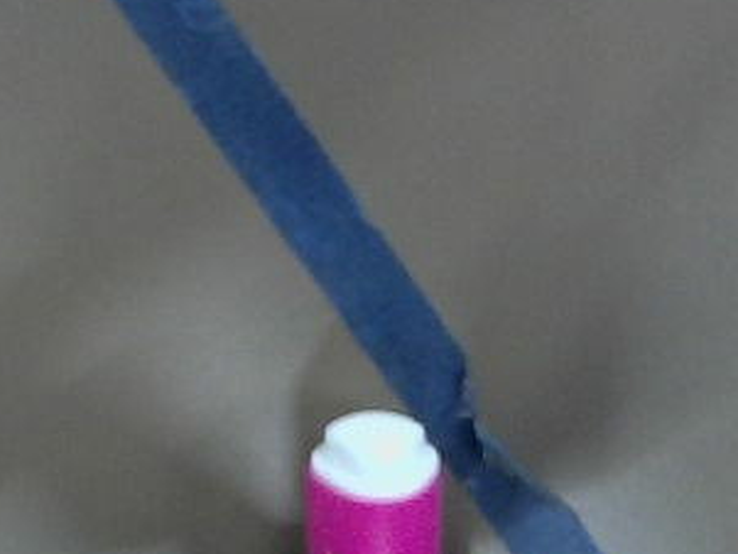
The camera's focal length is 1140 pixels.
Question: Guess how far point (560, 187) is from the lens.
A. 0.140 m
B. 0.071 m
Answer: A

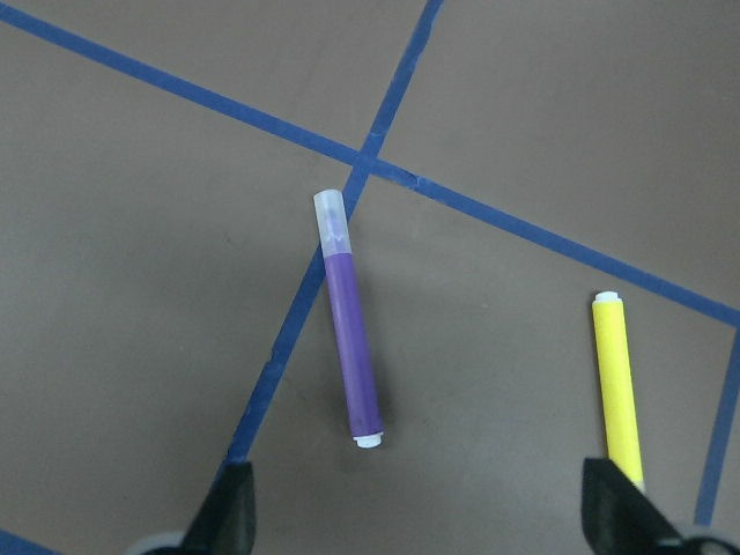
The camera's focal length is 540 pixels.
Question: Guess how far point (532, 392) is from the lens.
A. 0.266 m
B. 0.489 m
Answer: A

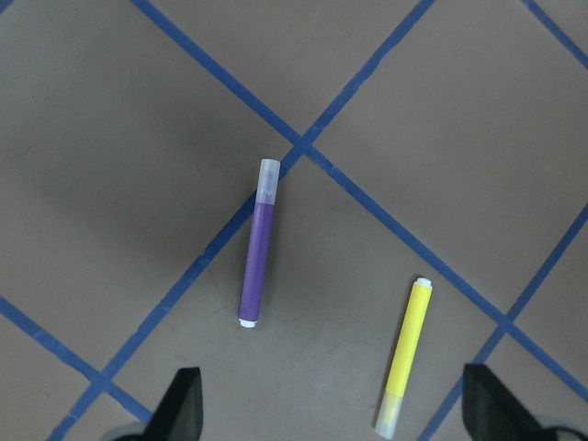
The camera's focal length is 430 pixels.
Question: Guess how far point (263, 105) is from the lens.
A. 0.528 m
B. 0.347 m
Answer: B

